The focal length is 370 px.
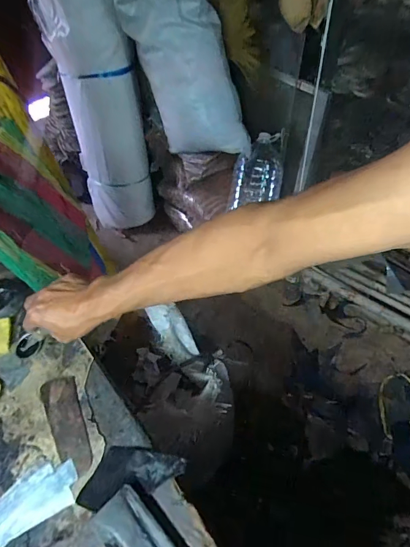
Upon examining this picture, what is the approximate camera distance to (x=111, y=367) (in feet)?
2.779

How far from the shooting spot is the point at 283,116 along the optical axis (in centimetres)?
146.1

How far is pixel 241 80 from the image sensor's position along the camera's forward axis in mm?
1404

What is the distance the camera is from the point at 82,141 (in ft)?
5.464

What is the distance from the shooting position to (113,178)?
1.695 meters

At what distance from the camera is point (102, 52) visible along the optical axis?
4.392ft

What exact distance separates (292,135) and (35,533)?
4.701 feet

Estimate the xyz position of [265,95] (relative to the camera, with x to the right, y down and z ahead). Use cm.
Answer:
(24.7, -72.2, 144.8)

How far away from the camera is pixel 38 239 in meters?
0.640

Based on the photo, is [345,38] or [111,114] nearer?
[345,38]

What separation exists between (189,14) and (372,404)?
1.483m

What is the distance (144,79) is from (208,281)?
1.332 metres

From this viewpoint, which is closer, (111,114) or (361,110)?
(361,110)

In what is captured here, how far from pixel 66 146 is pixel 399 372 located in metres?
1.995

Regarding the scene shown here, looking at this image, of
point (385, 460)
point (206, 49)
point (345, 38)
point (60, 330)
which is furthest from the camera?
point (206, 49)

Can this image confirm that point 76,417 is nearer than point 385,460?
Yes

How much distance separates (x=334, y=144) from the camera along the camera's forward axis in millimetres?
1313

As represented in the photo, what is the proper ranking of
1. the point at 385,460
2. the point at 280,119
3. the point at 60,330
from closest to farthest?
the point at 60,330 → the point at 385,460 → the point at 280,119

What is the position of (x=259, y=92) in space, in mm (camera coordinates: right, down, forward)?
(220, -730, 1439)

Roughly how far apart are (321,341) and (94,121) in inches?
50.05

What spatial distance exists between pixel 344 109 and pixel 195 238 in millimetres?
1095

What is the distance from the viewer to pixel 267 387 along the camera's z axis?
1337mm

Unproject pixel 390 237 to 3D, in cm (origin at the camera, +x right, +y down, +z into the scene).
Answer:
(12.9, -2.5, 25.1)
